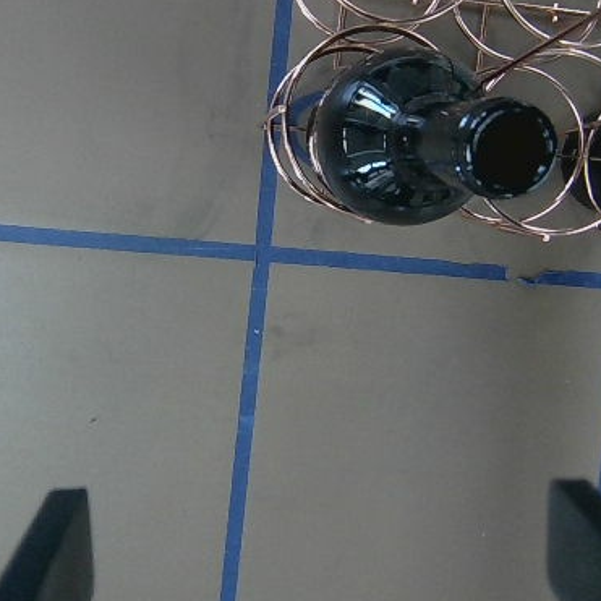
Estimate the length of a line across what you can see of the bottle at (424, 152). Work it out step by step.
True span: about 6.7 cm
Endpoints: (384, 222), (471, 72)
Span in the image = sqrt((471 - 384)^2 + (222 - 72)^2) = 173 px
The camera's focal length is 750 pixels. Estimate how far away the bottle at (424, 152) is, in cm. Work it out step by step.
Depth = focal length * true span / span in the image = 750 * 6.7 / 173 = 29.0 cm
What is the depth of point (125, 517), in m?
0.462
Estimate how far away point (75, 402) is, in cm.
45.4
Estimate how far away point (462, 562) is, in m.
0.483
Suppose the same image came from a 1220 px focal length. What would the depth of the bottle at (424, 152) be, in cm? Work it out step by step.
Depth = focal length * true span / span in the image = 1220 * 6.7 / 173 = 47.2 cm
